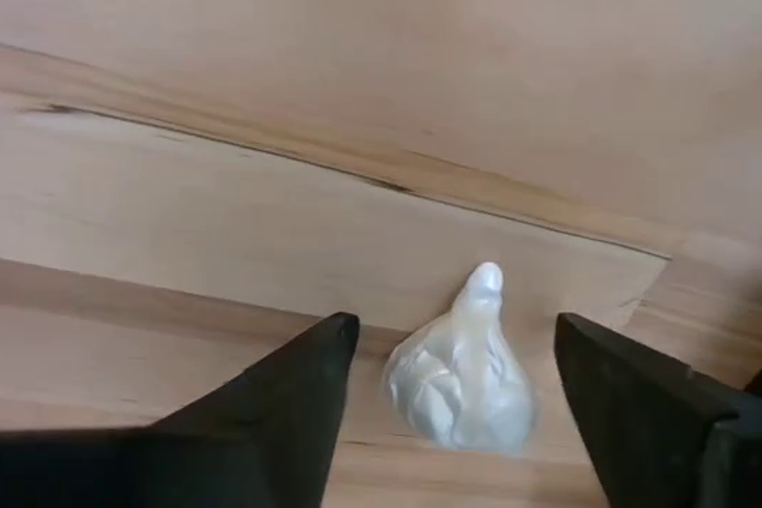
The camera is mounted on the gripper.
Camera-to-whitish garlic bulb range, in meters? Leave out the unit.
0.086
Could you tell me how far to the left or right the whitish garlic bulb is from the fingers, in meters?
0.003 left
